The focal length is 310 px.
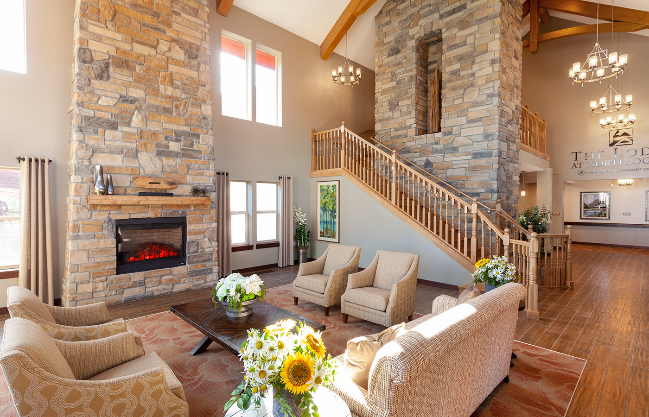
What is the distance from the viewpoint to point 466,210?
5.58 metres

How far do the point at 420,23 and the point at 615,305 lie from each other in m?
7.19

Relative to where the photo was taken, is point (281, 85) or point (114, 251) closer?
point (114, 251)

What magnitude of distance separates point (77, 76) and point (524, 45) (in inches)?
485

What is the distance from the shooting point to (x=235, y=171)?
6.99 meters

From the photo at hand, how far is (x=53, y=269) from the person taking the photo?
4.77m

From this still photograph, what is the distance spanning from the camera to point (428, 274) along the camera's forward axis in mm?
6145

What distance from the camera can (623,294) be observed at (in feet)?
18.0

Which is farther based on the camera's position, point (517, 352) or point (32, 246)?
point (32, 246)

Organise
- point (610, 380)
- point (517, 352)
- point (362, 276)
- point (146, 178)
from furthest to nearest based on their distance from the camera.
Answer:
point (146, 178) → point (362, 276) → point (517, 352) → point (610, 380)

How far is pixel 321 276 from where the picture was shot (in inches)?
190

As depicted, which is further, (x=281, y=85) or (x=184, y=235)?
(x=281, y=85)

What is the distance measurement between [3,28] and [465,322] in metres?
7.00

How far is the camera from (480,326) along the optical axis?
210cm

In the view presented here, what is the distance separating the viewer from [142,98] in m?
5.23

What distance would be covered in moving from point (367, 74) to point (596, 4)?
6.11m

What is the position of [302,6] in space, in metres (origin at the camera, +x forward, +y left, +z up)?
(7.48, 0.52, 4.82)

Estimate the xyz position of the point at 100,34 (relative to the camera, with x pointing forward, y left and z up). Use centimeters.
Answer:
(479, 341, 264)

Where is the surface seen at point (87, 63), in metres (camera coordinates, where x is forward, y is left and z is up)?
(4.69, 3.53, 2.16)

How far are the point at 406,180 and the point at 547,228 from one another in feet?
13.2

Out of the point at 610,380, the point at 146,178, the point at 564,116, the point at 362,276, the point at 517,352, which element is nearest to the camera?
the point at 610,380

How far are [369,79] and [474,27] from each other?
3.97 m

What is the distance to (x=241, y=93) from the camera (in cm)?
728
